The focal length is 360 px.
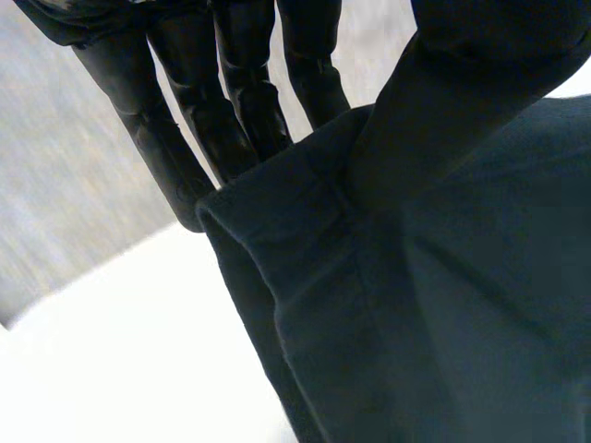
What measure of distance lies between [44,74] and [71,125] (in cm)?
8.2

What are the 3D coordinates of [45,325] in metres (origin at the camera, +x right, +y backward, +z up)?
(-0.408, -0.584, -0.164)

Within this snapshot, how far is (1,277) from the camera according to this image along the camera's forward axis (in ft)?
2.046

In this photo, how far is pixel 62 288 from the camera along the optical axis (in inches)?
26.40

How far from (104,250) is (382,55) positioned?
0.726 m

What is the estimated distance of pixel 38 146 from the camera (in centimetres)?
59.1

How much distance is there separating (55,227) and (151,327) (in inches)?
12.29

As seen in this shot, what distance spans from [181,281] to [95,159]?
0.927 feet

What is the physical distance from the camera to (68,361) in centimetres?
48.0

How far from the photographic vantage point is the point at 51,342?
0.533m

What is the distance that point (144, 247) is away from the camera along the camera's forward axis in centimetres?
68.9

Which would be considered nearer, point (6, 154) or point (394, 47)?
point (6, 154)

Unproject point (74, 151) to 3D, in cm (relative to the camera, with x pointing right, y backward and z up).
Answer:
(-38.1, -61.6, 12.5)

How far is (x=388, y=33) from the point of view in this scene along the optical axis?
81.5cm

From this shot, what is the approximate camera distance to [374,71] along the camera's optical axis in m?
0.828

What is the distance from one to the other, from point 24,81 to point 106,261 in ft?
1.078

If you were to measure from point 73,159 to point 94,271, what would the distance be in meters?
0.212

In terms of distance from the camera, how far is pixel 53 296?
659mm

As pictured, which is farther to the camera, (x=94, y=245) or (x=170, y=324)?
(x=94, y=245)

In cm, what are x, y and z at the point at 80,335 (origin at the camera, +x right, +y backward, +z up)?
(-31.2, -52.0, -16.1)
